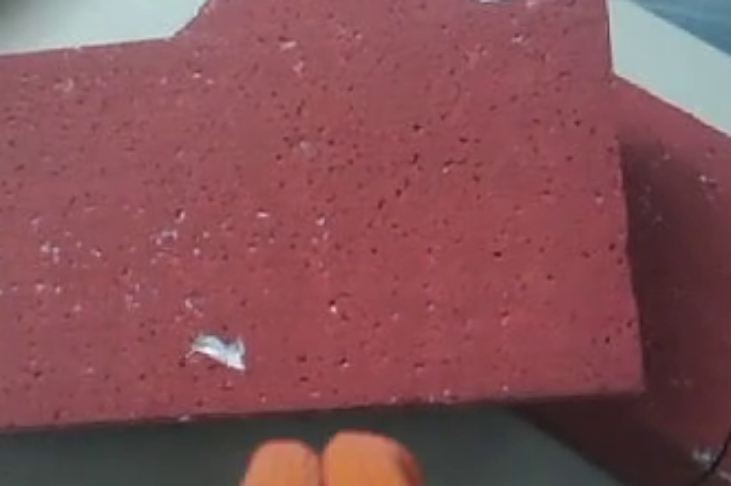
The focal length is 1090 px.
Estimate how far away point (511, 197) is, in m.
0.312
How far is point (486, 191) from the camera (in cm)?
31.4
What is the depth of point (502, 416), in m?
0.392
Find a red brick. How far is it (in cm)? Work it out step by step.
Pixel: (396, 217)
Edge pixels: (223, 45), (245, 411)
Size in the image = sqrt((245 - 223)^2 + (411 - 45)^2) = 367 px
Physical size: about 11.3 cm
Depth = focal length * physical size / size in the image = 1090 * 11.3 / 367 = 33.6 cm
